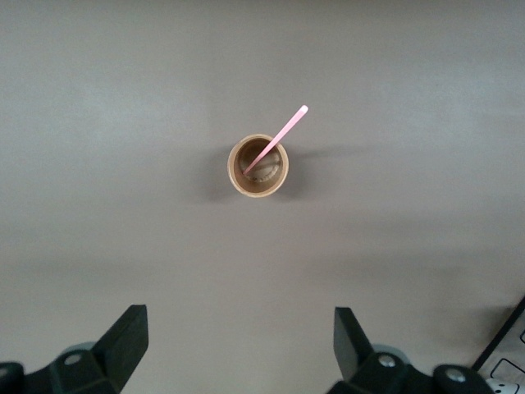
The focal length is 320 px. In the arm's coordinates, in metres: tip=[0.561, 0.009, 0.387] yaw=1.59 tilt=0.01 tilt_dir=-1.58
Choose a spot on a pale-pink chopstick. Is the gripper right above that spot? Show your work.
Pale-pink chopstick: pixel (303, 110)
Spot straight below the gripper: (258, 206)
Gap right in the image ≈ 0.056 m
Gap up in the image ≈ 0.133 m
Image right, in the arm's axes = (cos(yaw), sin(yaw)) = (cos(1.59), sin(1.59)) = (-0.019, 1.000)
Image up, in the arm's axes = (-sin(yaw), cos(yaw)) = (-1.000, -0.019)
Move = gap right * image right + gap up * image up = 0.056 * (-0.019, 1.000) + 0.133 * (-1.000, -0.019) = (-0.134, 0.053) m
Target = tip + move = (0.561, 0.009) + (-0.134, 0.053) = (0.427, 0.062) m
Distance to move = sqrt((-0.134)^2 + 0.053^2) = 0.144 m
Lined up (within 0.02 m)? 0.144 >= 0.02, so no
